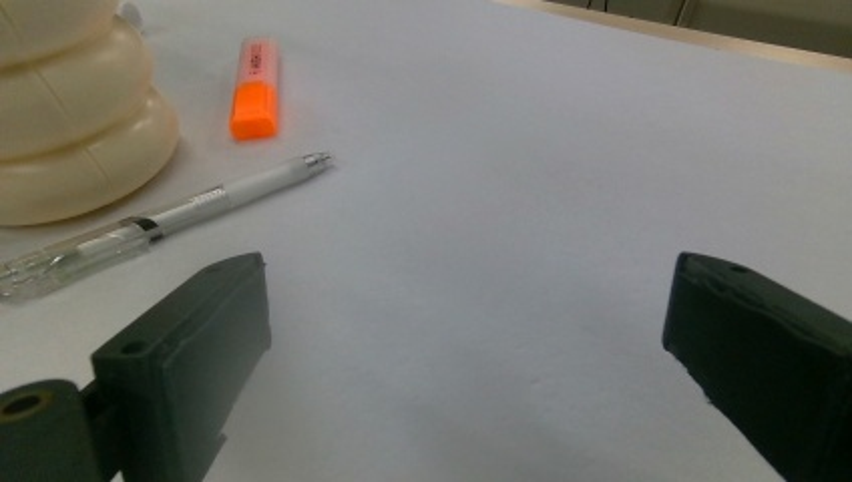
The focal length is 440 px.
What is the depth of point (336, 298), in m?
0.161
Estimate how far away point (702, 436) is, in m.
0.126
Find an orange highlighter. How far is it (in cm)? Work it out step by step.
Location: (252, 109)
Edges: (236, 89), (276, 89)
Size in pixels = 276 - 236 = 40 px
True size ≈ 2.2 cm
Depth = focal length × true size / size in pixels = 440 × 2.2 / 40 = 24.2 cm
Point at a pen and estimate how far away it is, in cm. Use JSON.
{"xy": [37, 274], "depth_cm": 16.8}
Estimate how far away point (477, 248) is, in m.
0.180
